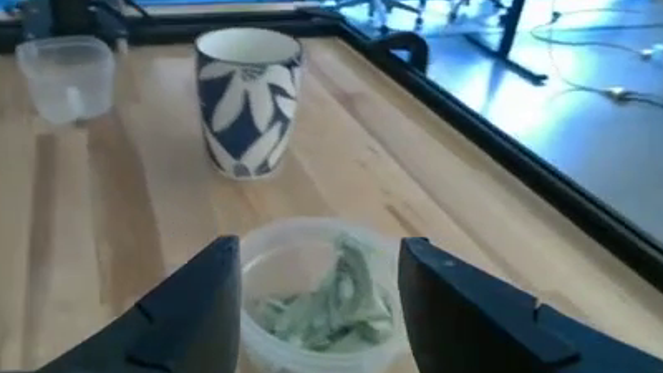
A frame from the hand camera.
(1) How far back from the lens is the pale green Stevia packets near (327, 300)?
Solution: 29.3 centimeters.
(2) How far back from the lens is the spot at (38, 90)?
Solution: 47.0 centimeters.
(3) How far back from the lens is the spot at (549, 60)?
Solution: 317.6 centimeters.
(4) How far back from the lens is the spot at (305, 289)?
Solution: 33.0 centimeters.
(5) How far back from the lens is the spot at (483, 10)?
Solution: 363.9 centimeters.
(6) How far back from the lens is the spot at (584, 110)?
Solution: 270.9 centimeters.
